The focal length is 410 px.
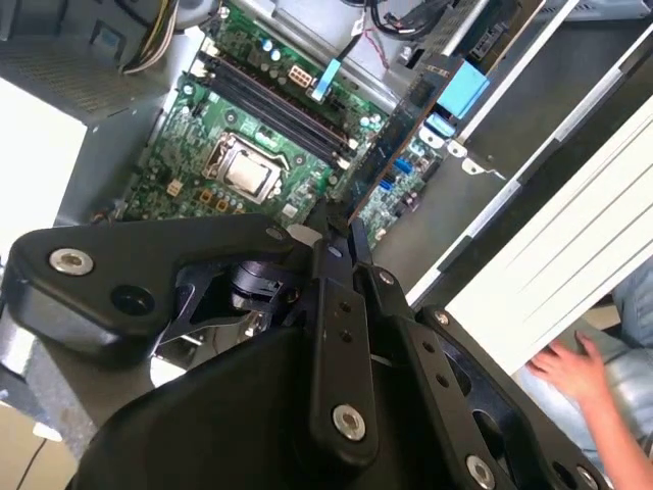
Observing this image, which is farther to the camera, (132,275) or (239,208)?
(239,208)

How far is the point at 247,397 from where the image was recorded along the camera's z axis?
6.7 cm

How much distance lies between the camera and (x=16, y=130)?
240mm

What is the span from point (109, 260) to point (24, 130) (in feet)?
0.76

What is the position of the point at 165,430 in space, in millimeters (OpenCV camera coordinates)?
(-22, 26, 56)

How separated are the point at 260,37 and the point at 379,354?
32.7 cm

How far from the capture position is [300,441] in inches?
2.42

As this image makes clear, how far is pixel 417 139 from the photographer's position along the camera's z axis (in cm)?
38.8

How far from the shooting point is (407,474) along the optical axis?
6.7 centimetres

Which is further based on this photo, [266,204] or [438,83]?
[266,204]

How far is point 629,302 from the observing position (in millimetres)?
911

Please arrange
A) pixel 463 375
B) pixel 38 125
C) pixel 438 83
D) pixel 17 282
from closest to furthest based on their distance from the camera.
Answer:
1. pixel 17 282
2. pixel 463 375
3. pixel 438 83
4. pixel 38 125

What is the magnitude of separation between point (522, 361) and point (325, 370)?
0.58 m

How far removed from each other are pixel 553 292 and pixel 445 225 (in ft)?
0.88

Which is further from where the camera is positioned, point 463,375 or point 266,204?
point 266,204

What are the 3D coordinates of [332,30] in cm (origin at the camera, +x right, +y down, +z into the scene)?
(0.6, -19.1, 35.8)

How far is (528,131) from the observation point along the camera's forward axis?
11.04 inches

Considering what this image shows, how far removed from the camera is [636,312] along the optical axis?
0.89 meters

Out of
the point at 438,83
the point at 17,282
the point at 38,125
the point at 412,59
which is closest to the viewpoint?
the point at 17,282

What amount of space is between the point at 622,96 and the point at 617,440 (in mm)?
879

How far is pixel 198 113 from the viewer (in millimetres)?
372

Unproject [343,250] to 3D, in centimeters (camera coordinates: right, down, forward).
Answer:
(0.6, 0.2, 13.1)

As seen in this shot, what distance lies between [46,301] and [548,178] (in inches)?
10.24
